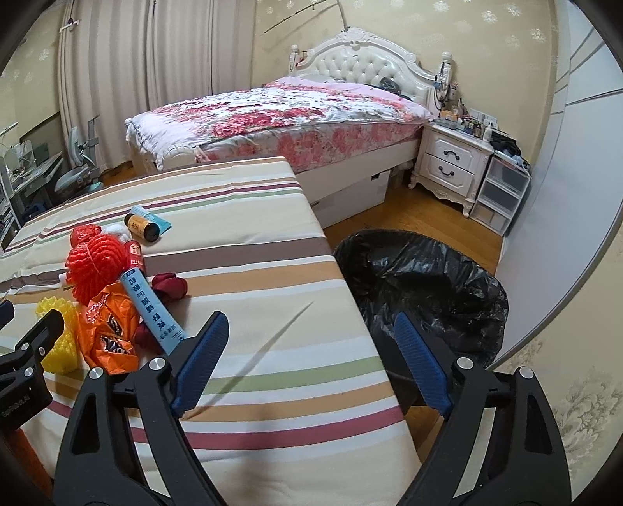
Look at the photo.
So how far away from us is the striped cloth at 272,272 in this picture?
The camera's distance to the striped cloth at 272,272 comes out to 21.3 centimetres.
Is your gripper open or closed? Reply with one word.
Open
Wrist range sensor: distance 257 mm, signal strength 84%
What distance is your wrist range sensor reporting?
257 mm
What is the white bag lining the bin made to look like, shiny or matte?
The bag is black, not white, and looks shiny.
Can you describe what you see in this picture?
A bedroom with a floral-covered bed and a white nightstand, seen past a gripper over a striped surface holding a pile of small items, with a black-lined bin beside it.
